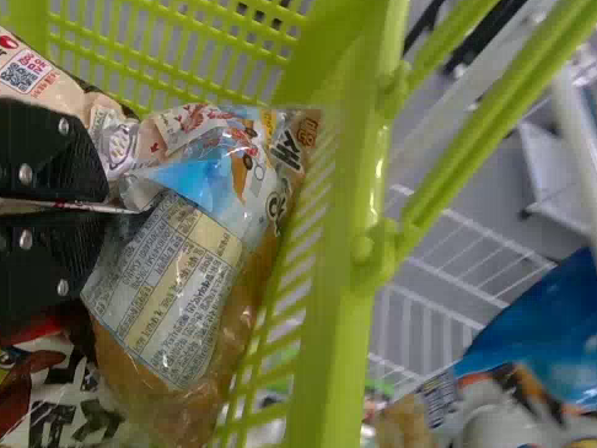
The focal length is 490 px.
1. Estimate how far from the lens the surface at 553,195 is.
Around 1.997 meters.
2. What distance is the surface at 91,215 from the camera at?
Somewhere near 0.154 meters.
3. Length of the straight line joining the surface at 91,215 and the surface at 576,317?
Looks like 0.293 meters.
4. does the surface at 587,324 sit further than 0.1 meters away from the lens
yes
5. Work out how far the surface at 558,401 is from the camera's viewpoint.
I'd say 0.304 meters.
6. how much behind the surface at 32,281 is the surface at 571,350
Approximately 0.177 meters.
7. Could you estimate how far the surface at 576,317 is from the camera?
About 0.311 meters.
8. Estimate, in the real 3D scene, the distance from the surface at 587,324 to the surface at 32,281.
0.306 meters or so.
